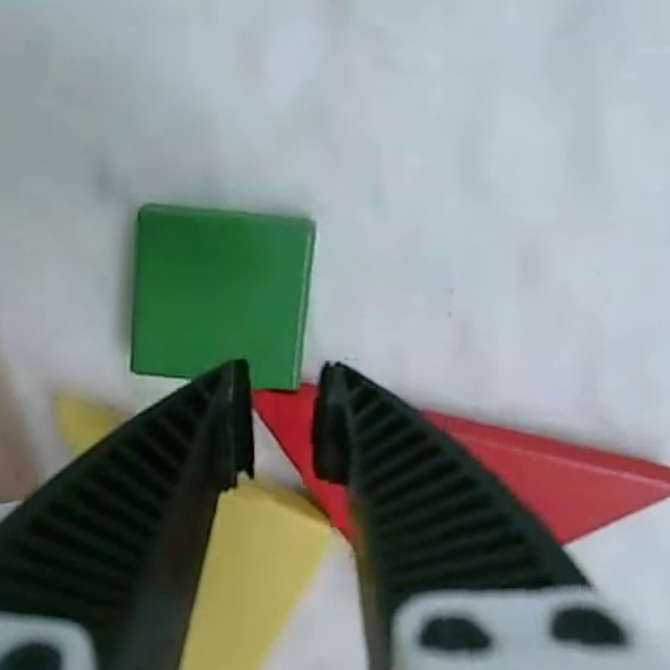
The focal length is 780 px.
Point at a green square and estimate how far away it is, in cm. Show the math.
Position in the image: (223, 277)
Endpoints: (134, 288), (307, 305)
Apparent size = sqrt((307 - 134)^2 + (305 - 288)^2) = 174 px
Actual size ≈ 3.5 cm
Depth = focal length * actual size / apparent size = 780 * 3.5 / 174 = 15.7 cm
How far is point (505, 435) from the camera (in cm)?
16.7
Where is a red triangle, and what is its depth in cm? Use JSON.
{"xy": [578, 486], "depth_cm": 16.6}
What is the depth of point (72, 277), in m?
0.169
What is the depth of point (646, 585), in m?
0.177
